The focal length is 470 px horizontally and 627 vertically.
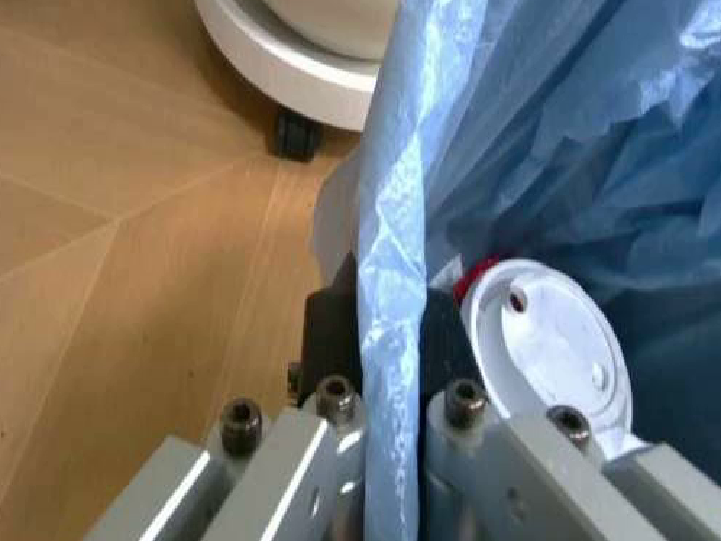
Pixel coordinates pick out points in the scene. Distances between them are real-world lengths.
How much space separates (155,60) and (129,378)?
0.284 metres

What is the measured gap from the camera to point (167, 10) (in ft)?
1.824

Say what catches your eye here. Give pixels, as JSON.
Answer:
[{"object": "white round lid", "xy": [549, 349]}, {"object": "bag", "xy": [569, 101]}]

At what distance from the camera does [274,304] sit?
1.481ft

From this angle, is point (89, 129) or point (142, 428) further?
point (89, 129)

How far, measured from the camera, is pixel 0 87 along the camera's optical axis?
0.472 m

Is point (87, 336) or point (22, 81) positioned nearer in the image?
point (87, 336)

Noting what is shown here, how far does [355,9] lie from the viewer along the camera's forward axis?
383 mm

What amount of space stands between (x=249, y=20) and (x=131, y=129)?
16.0 centimetres

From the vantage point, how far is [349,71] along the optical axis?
1.417ft

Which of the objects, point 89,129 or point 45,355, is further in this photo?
point 89,129

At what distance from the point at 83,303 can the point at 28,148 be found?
0.485 feet

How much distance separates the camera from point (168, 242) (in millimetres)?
453

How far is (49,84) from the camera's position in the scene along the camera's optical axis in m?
0.486

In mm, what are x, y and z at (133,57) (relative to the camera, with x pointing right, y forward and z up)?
(-260, 522, 183)

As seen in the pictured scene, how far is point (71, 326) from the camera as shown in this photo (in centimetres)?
40.7

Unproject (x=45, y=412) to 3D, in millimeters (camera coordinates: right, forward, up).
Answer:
(-267, 378, -90)

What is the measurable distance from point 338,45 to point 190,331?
0.781 feet
